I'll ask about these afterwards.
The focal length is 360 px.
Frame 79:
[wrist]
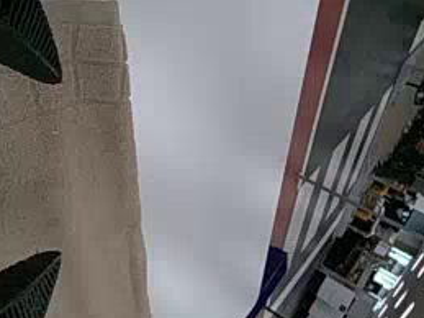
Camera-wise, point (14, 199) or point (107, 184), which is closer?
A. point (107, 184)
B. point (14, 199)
B. point (14, 199)
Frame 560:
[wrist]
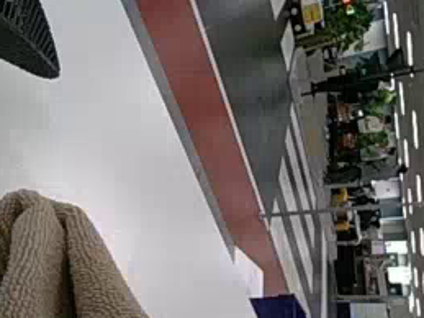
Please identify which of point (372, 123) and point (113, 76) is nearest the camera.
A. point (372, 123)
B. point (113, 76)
B. point (113, 76)
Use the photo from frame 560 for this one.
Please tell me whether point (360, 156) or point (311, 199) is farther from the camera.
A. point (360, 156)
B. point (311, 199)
A. point (360, 156)
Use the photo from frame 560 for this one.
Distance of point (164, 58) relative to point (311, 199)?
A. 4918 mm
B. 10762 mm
A. 4918 mm
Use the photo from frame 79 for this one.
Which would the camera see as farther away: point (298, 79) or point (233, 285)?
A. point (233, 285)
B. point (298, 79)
A. point (233, 285)
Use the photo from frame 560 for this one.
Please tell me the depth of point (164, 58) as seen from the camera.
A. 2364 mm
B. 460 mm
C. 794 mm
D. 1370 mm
A. 2364 mm
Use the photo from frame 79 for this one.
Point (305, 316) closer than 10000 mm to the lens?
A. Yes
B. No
A. Yes
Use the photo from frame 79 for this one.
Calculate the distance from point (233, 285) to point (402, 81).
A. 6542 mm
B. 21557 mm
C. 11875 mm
A. 6542 mm
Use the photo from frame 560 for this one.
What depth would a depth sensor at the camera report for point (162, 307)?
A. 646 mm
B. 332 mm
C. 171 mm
B. 332 mm
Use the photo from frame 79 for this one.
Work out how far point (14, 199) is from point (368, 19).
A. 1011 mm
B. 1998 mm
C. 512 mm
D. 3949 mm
D. 3949 mm
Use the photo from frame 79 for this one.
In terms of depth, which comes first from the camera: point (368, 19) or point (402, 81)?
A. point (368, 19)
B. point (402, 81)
A. point (368, 19)
